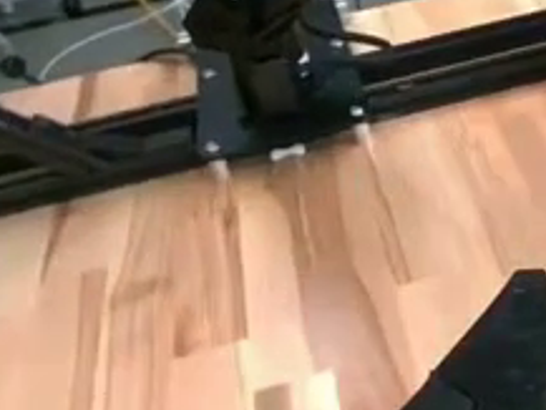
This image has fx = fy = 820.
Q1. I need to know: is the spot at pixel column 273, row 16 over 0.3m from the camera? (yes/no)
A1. yes

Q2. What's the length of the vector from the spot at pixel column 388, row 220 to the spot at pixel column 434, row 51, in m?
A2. 0.183m

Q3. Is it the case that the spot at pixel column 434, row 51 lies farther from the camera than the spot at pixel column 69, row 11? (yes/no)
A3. no

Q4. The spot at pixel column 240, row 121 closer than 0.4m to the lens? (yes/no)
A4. no

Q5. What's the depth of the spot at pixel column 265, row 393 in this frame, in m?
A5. 0.459m

